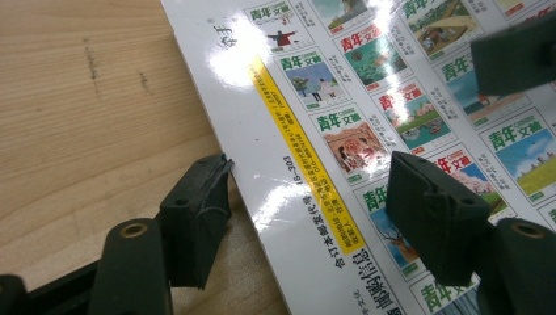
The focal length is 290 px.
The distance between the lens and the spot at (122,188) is 4.5 inches.
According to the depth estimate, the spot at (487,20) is 5.7 inches from the camera.
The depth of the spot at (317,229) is 3.5 inches.
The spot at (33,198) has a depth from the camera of 4.2 inches.
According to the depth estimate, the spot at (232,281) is 4.1 inches from the camera.
